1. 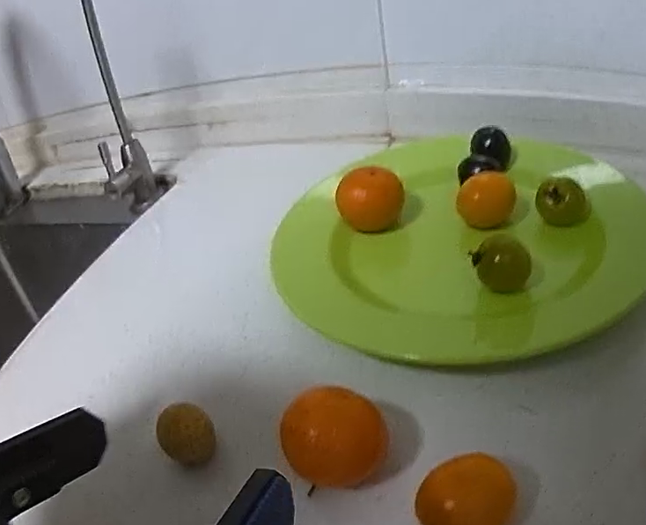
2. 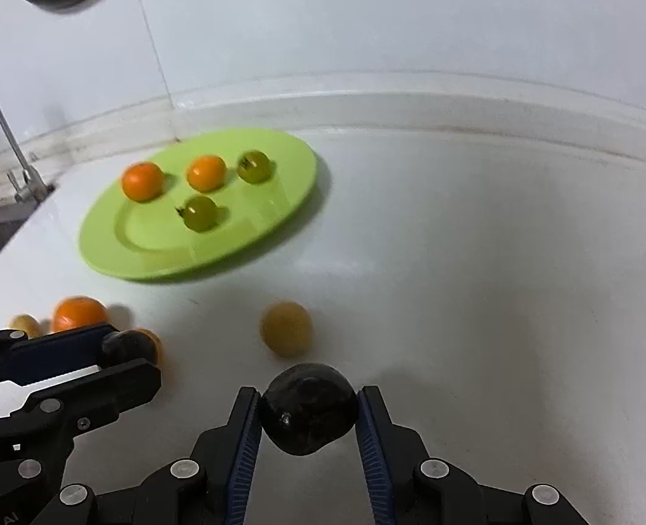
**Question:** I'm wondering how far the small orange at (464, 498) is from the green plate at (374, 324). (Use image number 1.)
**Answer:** approximately 10.3 centimetres

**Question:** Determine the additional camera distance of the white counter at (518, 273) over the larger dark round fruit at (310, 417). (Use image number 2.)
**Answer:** approximately 11.6 centimetres

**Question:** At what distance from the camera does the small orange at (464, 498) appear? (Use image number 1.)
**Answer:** approximately 15.2 centimetres

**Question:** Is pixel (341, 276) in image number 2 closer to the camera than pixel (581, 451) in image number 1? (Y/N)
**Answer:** N

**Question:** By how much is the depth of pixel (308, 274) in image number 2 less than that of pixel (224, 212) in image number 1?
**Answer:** 16.3 centimetres

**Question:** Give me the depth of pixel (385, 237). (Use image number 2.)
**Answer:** approximately 25.6 centimetres

